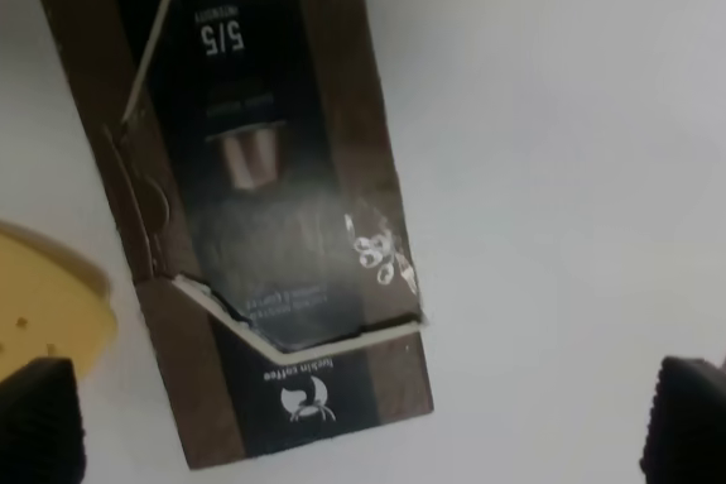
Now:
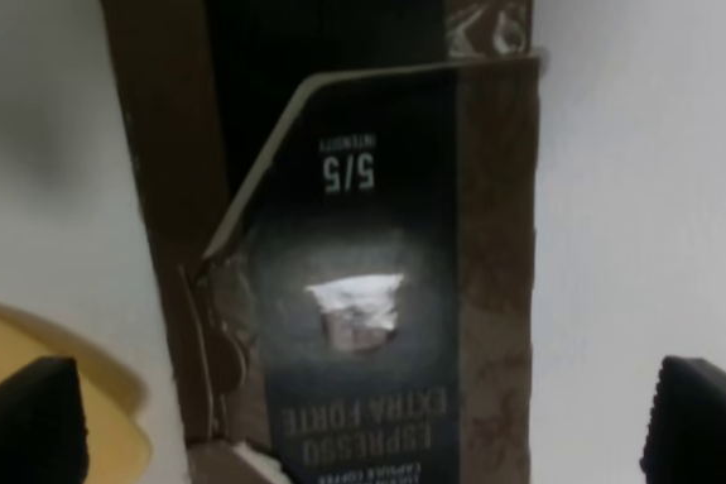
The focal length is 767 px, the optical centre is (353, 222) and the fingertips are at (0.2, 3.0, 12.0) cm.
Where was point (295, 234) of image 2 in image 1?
[190, 93]
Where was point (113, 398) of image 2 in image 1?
[82, 282]
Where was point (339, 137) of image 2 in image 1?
[208, 9]
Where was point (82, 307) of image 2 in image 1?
[47, 211]
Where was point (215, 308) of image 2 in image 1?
[137, 160]
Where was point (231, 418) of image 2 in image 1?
[166, 255]
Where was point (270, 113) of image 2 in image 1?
out of view
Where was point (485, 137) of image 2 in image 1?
[321, 0]
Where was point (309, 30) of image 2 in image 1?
out of view
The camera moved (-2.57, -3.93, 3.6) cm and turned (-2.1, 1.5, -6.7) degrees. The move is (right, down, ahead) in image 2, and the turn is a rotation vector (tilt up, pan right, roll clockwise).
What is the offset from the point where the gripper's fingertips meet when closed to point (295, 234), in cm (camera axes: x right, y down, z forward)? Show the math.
In image 1: (190, 93)
Lens distortion: small
Corrected for the turn = (190, 93) rotated by (2.1, -1.5, 6.7) degrees = (186, 44)
Parallax in y = 44 − 234 = -190 px
Pixels from centre = 44 − 222 = -178 px
Depth = (focal length × move down − pixels from centre × move ahead) / parallax = (767 × (-3.93) − (-178) × 3.6) / (-190) = (-3014.31 − (-640.8)) / (-190) = -2373.51 / (-190) = 12.5 cm
Right of the camera = (x − centre x) × depth / focal length = (295 − 353) × 12.5 / 767 = -0.9 cm
Down from the camera = (y − centre y) × depth / focal length = (234 − 222) × 12.5 / 767 = 0.2 cm
From the fingertips = (right, down, depth) − fingertips = (-0.9, 0.2, 12.5) − (0.2, 3.0, 12.0) = (-1.1, -2.8, 0.5) cm
Between the fingers? no
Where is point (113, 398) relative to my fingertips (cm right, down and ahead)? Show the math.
In image 1: (82, 282)
Lens distortion: small
Corrected for the turn = (82, 282) rotated by (2.1, -1.5, 6.7) degrees = (56, 221)
Parallax in y = 221 − 398 = -177 px
Pixels from centre = 221 − 222 = -1 px
Depth = (focal length × move down − pixels from centre × move ahead) / parallax = (767 × (-3.93) − (-1) × 3.6) / (-177) = (-3014.31 − (-3.6)) / (-177) = -3010.71 / (-177) = 17.0 cm
Right of the camera = (x − centre x) × depth / focal length = (113 − 353) × 17.0 / 767 = -5.3 cm
Down from the camera = (y − centre y) × depth / focal length = (398 − 222) × 17.0 / 767 = 3.9 cm
From the fingertips = (right, down, depth) − fingertips = (-5.3, 3.9, 17.0) − (0.2, 3.0, 12.0) = (-5.5, 0.9, 5.0) cm
Between the fingers? no
